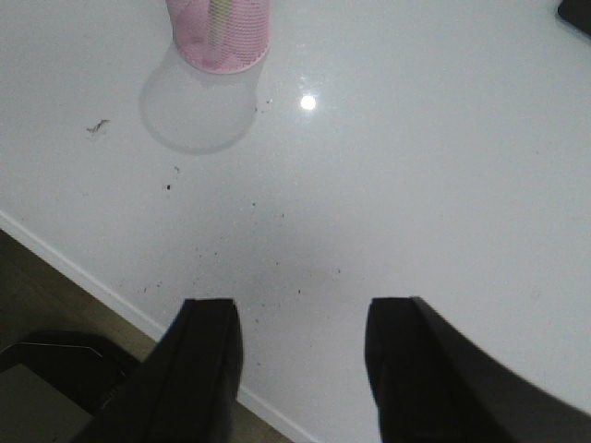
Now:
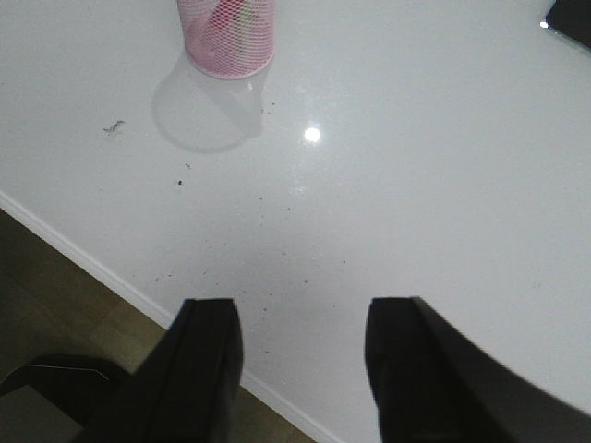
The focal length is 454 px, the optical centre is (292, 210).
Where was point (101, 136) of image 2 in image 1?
[84, 136]
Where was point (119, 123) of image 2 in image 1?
[103, 122]
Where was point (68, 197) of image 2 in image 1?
[51, 199]
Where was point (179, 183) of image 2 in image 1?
[168, 185]
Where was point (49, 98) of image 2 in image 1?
[29, 91]
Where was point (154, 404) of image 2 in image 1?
on the gripper
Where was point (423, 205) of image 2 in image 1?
[421, 211]
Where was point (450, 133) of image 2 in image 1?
[452, 134]
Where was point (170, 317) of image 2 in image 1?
[159, 326]
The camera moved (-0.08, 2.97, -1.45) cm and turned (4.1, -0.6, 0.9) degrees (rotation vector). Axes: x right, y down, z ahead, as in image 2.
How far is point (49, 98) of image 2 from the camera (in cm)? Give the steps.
In image 1: (29, 91)
Lens distortion: small
Corrected for the turn = (29, 91) rotated by (-4.1, 0.6, -0.9) degrees = (38, 130)
Shift in y = 130 - 98 = 32 px
Pixels from centre = 130 - 210 = -80 px
Depth = (focal length * move down - pixels from centre * move ahead) / shift = (454 * 2.97 - (-80) * (-1.45)) / 32 = (1348.38 - 116) / 32 = 1232.38 / 32 = 38.5 cm
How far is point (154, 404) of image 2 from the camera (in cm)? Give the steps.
In image 1: it moves with the camera, so can't triangulate
Depth: about 7.8 cm
